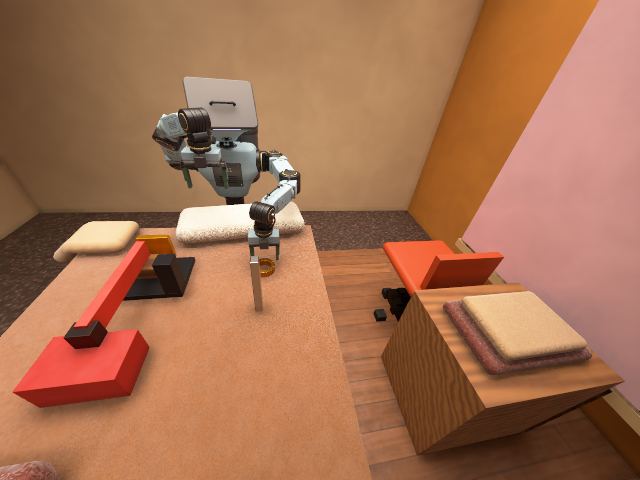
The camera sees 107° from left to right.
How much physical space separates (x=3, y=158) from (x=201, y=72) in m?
1.877

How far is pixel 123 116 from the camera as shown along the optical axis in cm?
198.2

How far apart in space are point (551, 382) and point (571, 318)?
1.410 feet

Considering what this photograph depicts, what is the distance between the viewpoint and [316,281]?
904 millimetres

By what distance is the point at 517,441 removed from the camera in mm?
1222

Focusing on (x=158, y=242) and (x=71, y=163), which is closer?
(x=158, y=242)

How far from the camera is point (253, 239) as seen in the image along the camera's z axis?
33.82 inches

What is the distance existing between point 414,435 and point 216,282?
1.196m

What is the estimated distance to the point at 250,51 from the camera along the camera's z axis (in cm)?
186.3

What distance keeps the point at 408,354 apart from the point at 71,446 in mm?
1193

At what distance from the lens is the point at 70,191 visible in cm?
227.3

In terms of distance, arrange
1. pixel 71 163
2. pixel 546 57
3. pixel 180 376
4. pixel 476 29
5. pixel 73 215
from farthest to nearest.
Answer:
pixel 73 215
pixel 71 163
pixel 476 29
pixel 546 57
pixel 180 376

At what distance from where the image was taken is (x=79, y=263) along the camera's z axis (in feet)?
2.837

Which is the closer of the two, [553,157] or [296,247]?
[296,247]

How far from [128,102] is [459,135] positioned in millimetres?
2882

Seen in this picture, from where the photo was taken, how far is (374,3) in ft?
5.945

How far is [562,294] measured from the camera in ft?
3.623

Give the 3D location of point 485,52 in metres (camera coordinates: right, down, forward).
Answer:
(1.341, -1.519, 1.915)

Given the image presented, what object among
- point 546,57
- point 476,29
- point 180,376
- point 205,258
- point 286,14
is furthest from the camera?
point 476,29

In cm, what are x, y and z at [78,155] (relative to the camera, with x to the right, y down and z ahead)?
(-214.6, -75.1, 210.1)

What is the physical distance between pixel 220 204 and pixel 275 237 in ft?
6.615

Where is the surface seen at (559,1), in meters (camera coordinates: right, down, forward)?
(1.439, -1.433, 1.420)

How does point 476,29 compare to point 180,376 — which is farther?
point 476,29
